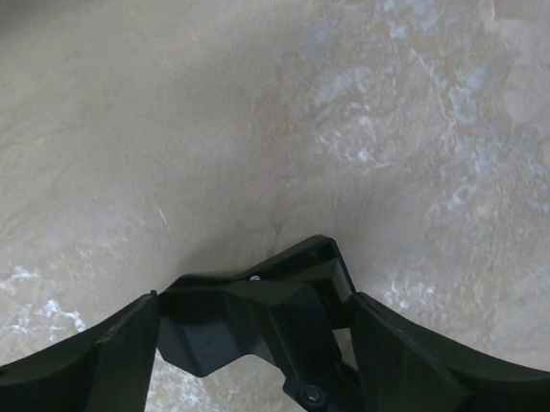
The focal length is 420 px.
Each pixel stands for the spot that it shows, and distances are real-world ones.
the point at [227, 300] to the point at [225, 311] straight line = 0.5 cm
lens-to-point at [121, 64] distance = 14.9 cm
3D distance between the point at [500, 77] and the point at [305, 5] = 7.5 cm
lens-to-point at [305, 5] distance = 14.7 cm
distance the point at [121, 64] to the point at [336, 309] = 11.5 cm
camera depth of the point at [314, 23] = 14.8 cm
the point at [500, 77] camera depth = 15.1 cm
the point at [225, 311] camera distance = 13.9 cm
